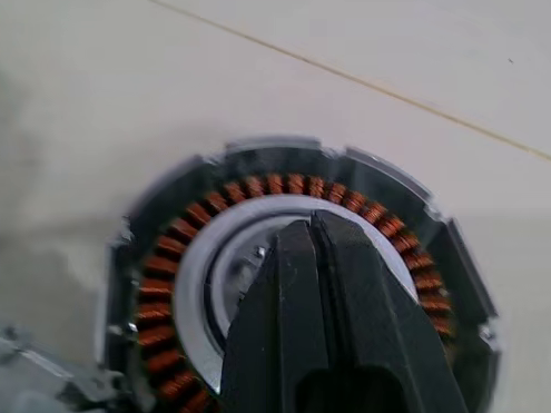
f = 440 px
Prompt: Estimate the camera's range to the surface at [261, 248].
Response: approximately 0.103 m

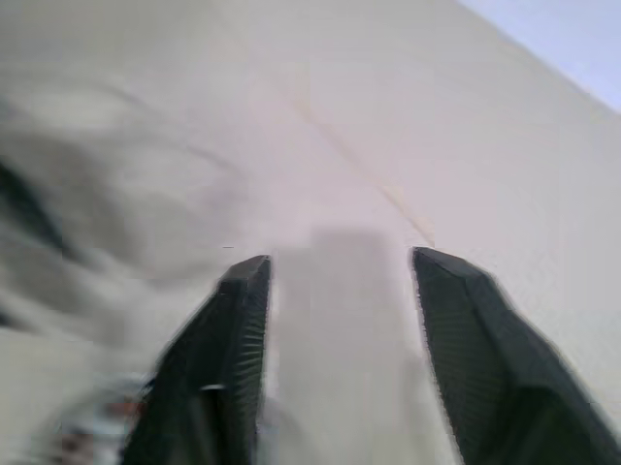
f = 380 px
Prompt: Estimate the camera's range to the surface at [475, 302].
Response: approximately 0.070 m

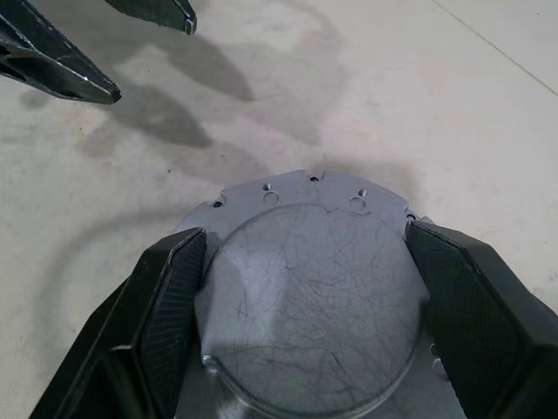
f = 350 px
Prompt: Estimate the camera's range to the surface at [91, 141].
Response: approximately 0.147 m

